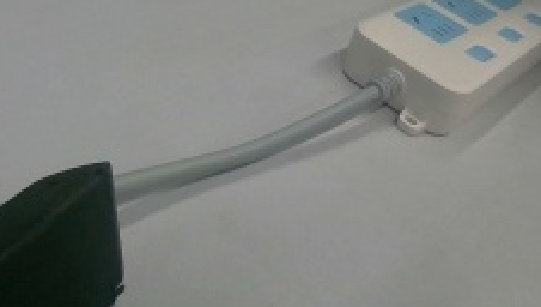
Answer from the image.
what is distance between the power strip at (456, 49) and the spot at pixel (221, 49)
[cm]
Answer: 12.6 cm.
What's the distance from my viewpoint to the spot at pixel (405, 128) in cm?
Answer: 25.5 cm.
How far is the spot at pixel (408, 209) located from the spot at pixel (400, 301) in cm?
Answer: 4.6 cm.
What's the depth of the power strip at (456, 49) in this frame in cm?
Answer: 27.0 cm.
Is the camera more than 40 cm away from the spot at pixel (159, 262)? (yes/no)
Answer: No.
The spot at pixel (434, 137) — depth in cm?
Answer: 25.8 cm.
